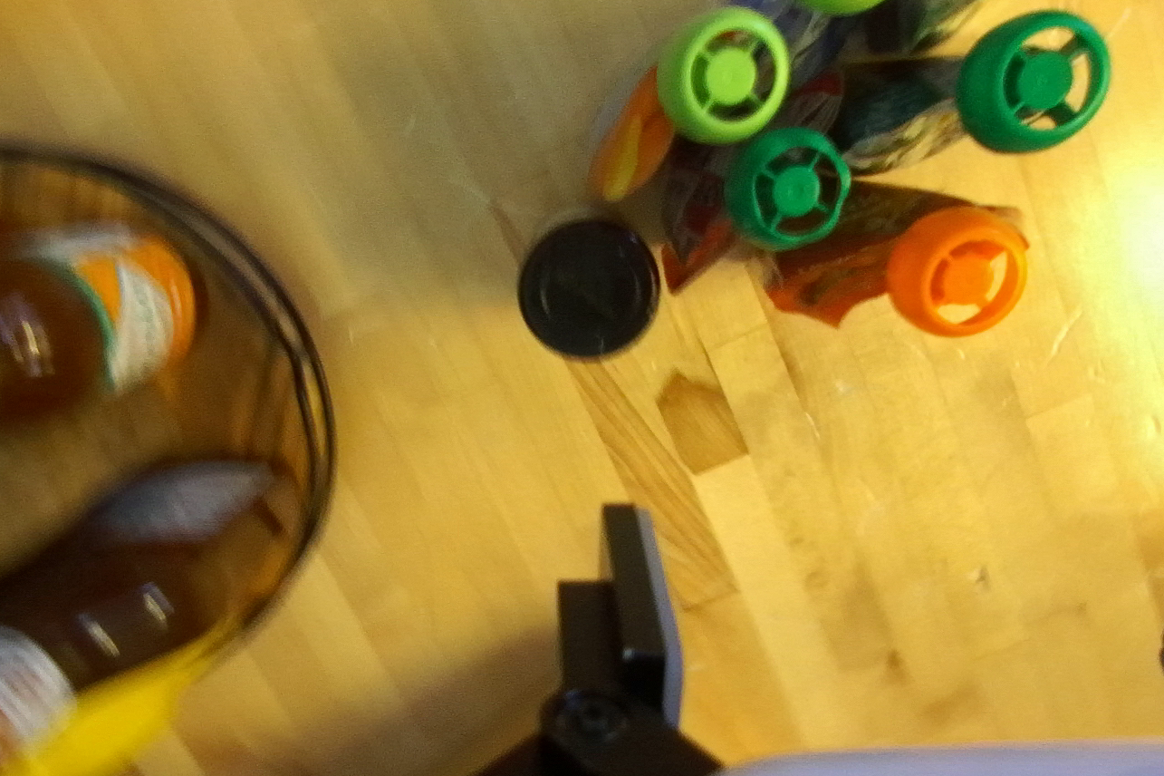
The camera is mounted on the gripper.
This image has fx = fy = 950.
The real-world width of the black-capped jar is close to 1.8 inches.
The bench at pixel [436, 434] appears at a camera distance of 16.7 inches.
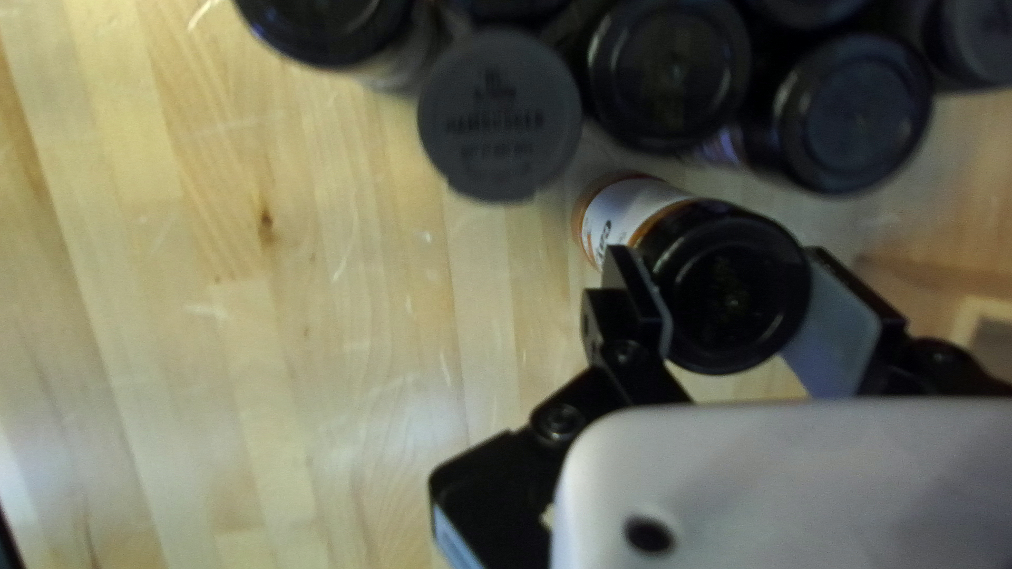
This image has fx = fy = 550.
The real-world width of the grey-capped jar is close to 1.6 inches.
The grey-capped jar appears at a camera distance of 5.3 inches.
